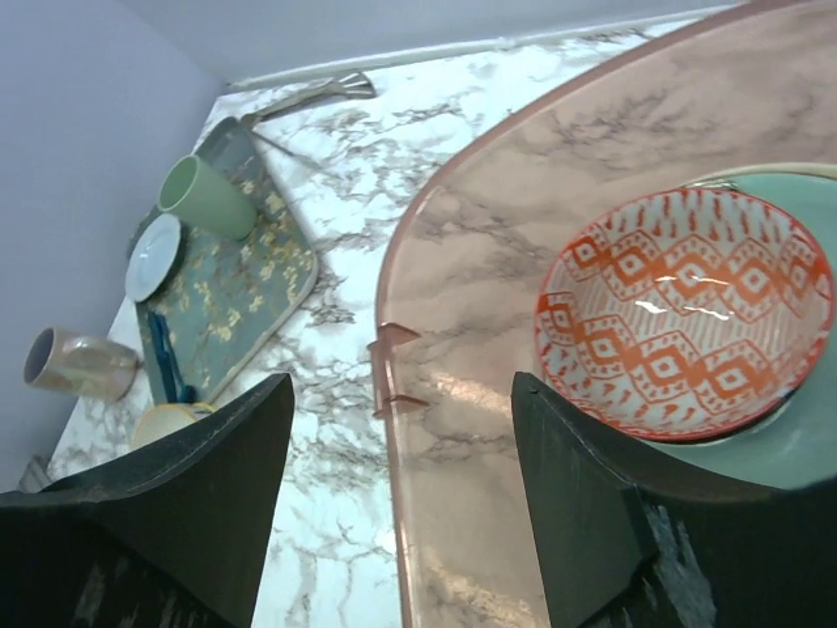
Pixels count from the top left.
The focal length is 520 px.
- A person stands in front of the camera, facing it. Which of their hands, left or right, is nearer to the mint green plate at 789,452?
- left
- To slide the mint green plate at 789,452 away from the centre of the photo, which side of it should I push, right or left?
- left
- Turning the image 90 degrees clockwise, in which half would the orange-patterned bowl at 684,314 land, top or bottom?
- bottom
